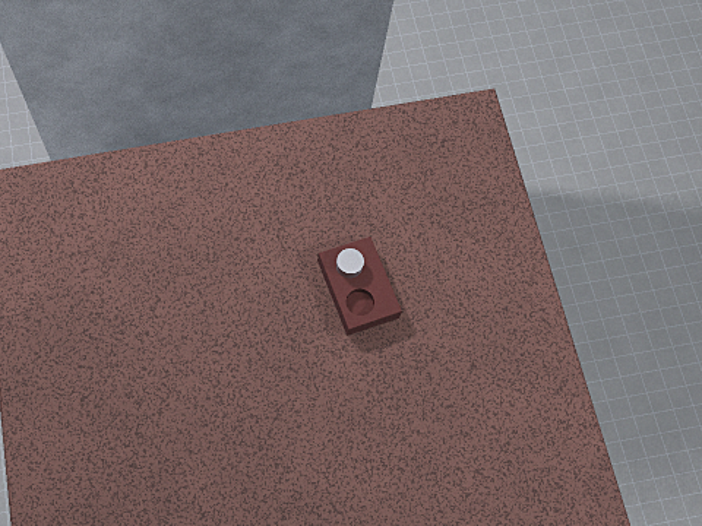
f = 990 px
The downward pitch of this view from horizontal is 68°.
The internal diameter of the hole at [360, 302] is 2.6 centimetres.
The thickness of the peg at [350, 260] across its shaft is 2.4 centimetres.
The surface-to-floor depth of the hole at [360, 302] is 0.9 centimetres.
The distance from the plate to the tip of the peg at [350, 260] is 1.2 centimetres.
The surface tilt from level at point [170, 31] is 90°.
